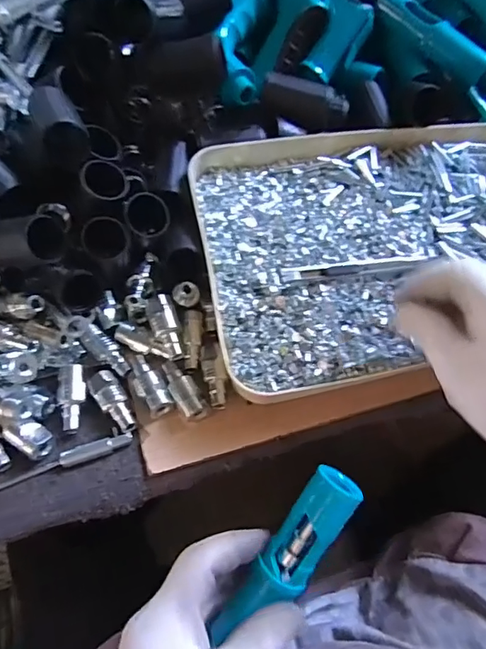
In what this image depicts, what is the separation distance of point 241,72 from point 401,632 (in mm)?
555

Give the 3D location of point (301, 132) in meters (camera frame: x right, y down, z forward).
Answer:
(0.054, -0.171, 0.451)

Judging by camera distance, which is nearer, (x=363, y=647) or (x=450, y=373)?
(x=450, y=373)

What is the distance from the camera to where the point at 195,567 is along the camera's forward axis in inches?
9.94

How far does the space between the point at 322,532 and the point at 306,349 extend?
0.13m

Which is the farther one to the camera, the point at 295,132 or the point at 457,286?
the point at 295,132

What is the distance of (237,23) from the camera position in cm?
47.3

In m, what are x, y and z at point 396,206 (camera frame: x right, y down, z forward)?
(0.135, -0.101, 0.427)

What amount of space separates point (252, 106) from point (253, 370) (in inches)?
10.02

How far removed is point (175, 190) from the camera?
417 millimetres

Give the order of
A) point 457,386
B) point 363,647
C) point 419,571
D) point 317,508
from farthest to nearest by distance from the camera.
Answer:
point 419,571, point 363,647, point 457,386, point 317,508

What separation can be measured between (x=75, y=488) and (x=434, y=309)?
0.911 ft

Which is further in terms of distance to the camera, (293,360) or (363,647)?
(363,647)

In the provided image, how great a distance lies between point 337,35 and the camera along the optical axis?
1.587ft

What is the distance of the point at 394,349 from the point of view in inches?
14.04

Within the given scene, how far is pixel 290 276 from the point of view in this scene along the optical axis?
0.36m

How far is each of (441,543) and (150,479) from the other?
34.7cm

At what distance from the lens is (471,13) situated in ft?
1.64

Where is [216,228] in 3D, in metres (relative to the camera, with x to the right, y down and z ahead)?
(-0.021, -0.078, 0.414)

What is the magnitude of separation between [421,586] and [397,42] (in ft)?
1.82

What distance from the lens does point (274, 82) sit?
44.6cm

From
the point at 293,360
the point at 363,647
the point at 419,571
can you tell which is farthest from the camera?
the point at 419,571

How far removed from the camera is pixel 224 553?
0.857 ft
